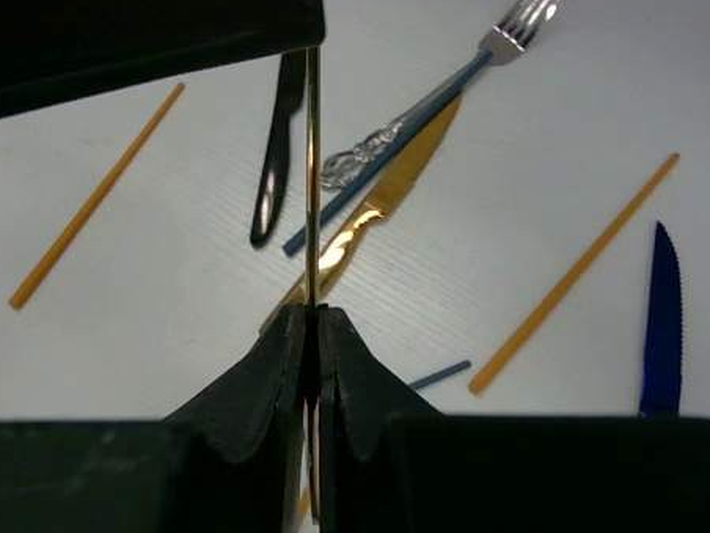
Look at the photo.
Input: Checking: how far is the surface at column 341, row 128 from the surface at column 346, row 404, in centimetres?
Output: 33.6
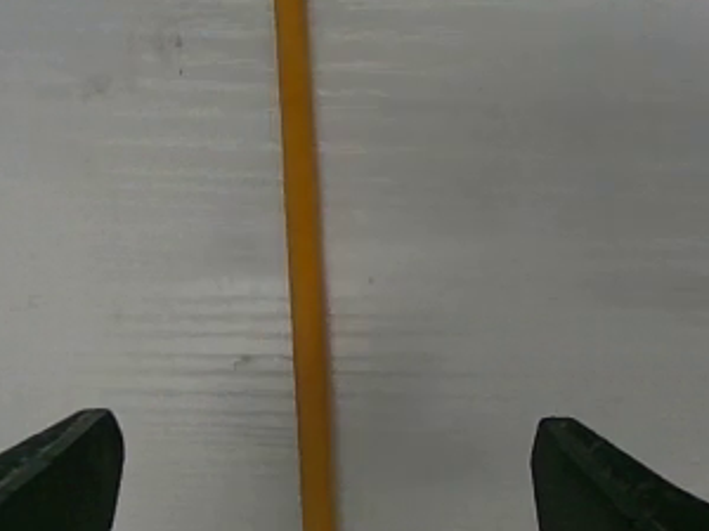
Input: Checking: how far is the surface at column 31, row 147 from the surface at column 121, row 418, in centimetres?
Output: 5.9
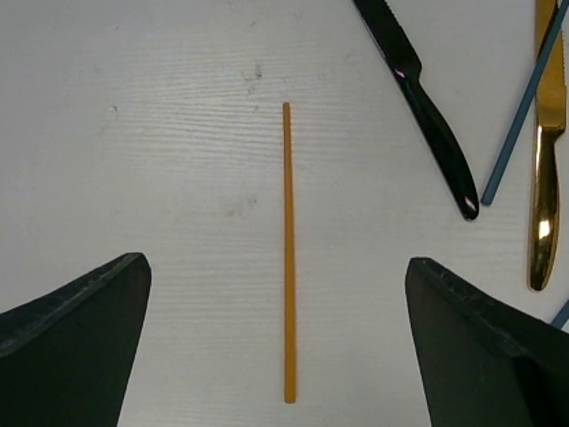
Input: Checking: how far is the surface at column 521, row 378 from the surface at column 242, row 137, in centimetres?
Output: 28.5
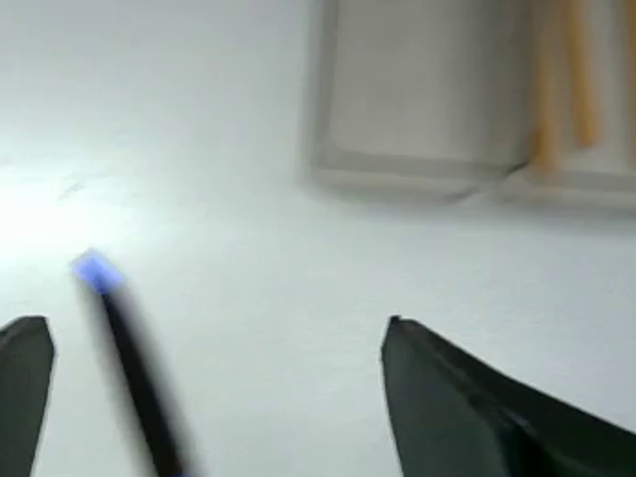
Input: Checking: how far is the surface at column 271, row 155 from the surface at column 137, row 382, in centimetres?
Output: 11.5
